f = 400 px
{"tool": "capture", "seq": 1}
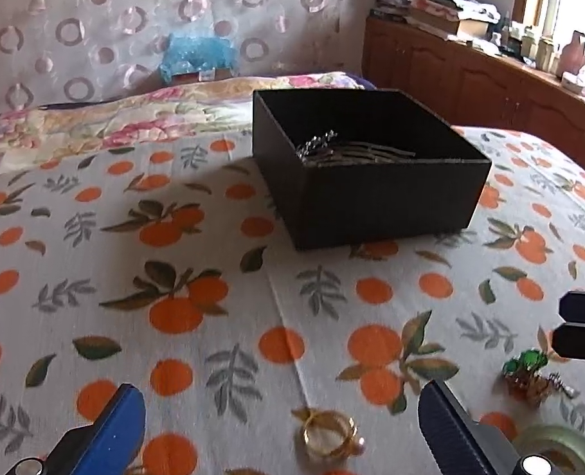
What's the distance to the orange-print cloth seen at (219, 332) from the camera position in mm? 180
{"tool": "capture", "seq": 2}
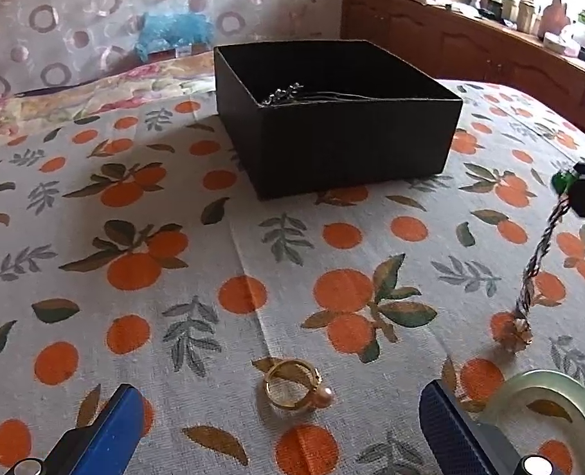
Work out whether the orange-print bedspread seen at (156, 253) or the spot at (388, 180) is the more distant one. spot at (388, 180)
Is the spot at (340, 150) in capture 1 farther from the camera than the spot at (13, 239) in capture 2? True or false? true
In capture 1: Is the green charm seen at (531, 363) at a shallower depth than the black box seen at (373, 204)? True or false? true
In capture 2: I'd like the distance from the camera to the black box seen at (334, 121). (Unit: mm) 197
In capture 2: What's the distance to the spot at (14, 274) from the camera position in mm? 171
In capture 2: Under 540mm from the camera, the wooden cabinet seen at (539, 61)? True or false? false
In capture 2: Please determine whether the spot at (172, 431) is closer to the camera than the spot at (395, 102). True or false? true
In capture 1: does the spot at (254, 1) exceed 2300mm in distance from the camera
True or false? false
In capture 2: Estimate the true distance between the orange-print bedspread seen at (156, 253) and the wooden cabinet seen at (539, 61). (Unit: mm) 1463
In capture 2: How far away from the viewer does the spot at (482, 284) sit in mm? 182
